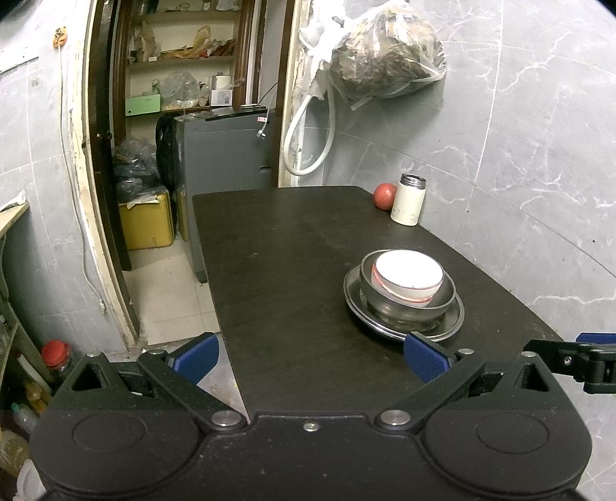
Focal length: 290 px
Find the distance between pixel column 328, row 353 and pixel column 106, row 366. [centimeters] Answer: Just about 25.3 centimeters.
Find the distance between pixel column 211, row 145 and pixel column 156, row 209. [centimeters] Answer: Just about 70.1 centimeters.
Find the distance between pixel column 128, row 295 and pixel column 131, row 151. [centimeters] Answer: Just about 100.0 centimeters.
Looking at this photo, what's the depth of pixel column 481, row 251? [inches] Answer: Looks like 19.3 inches.
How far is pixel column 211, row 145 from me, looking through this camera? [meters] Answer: The depth is 1.117 meters.
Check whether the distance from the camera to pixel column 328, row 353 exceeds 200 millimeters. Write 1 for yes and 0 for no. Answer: 1
